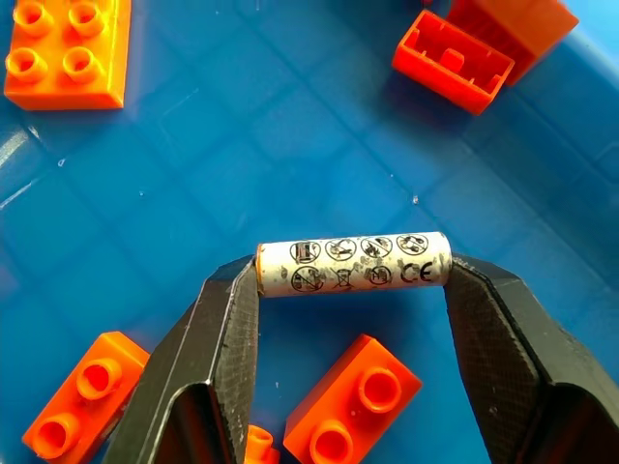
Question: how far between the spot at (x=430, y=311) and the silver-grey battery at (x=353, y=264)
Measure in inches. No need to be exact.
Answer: 1

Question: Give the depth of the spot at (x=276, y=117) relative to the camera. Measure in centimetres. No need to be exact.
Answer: 12

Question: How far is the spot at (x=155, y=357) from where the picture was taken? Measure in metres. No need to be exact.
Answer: 0.06

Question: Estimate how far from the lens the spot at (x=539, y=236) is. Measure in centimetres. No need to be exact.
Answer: 11

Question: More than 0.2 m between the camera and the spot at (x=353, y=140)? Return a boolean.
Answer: False

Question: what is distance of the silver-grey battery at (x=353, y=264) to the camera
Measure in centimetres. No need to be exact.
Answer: 9

